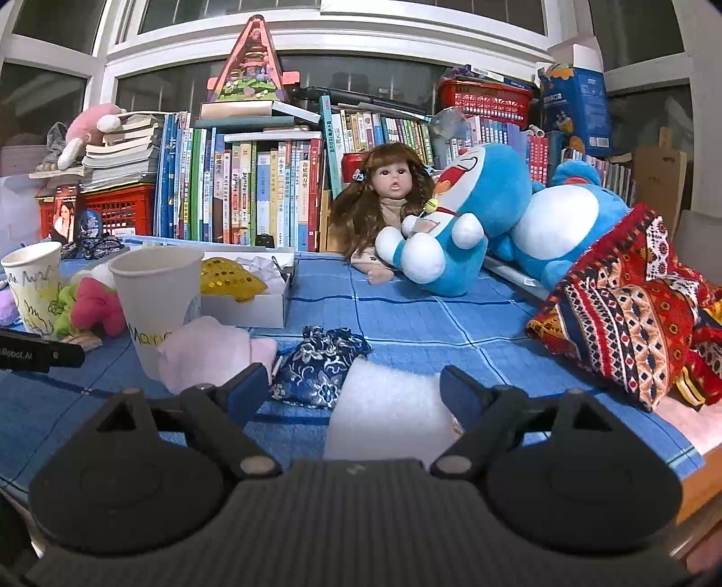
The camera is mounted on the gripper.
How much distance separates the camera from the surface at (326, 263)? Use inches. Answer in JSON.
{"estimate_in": 22.8}

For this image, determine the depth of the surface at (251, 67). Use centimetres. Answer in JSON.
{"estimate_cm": 62.6}

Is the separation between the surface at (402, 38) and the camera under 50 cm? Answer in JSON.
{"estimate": false}

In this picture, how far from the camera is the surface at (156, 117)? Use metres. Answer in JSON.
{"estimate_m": 0.566}

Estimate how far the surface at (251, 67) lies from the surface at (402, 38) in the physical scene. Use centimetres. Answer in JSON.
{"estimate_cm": 38.7}

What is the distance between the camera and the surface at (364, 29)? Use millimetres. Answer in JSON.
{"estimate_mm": 671}

